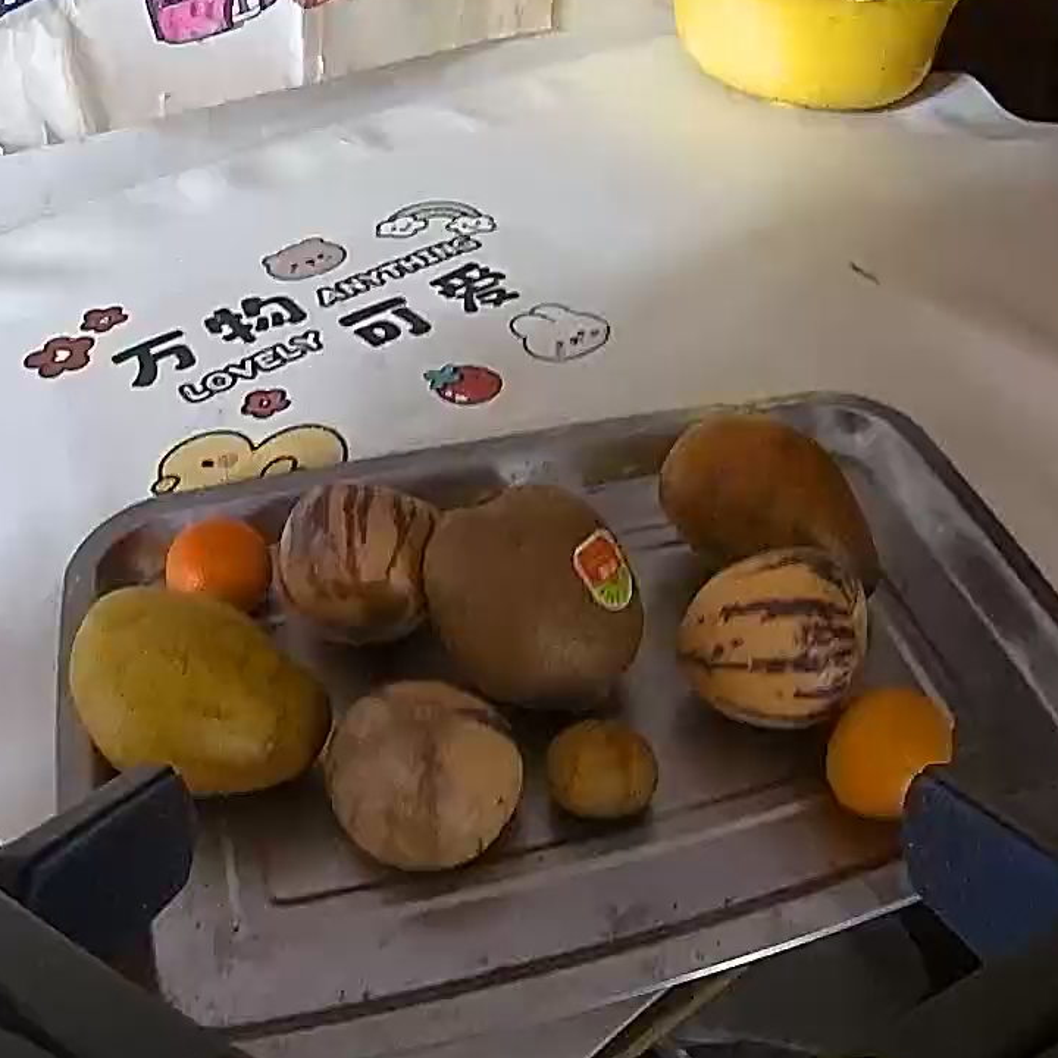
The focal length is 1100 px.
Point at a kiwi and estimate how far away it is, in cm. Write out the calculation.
Pixel: (531, 588)
Endpoints: (492, 500), (578, 709)
Size in pixels = √((578 − 492)² + (709 − 500)²) = 226 px
Actual size ≈ 6.2 cm
Depth = focal length × actual size ÷ size in pixels = 1100 × 6.2 ÷ 226 = 30.2 cm
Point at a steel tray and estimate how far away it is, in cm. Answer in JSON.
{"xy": [318, 952], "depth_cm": 25.7}
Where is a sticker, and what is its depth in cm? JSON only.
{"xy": [604, 567], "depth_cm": 29.6}
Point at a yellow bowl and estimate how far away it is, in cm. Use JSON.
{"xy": [783, 37], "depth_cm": 59.3}
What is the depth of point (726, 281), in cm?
49.8
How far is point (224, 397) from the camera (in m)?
0.424
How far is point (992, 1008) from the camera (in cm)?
6.3
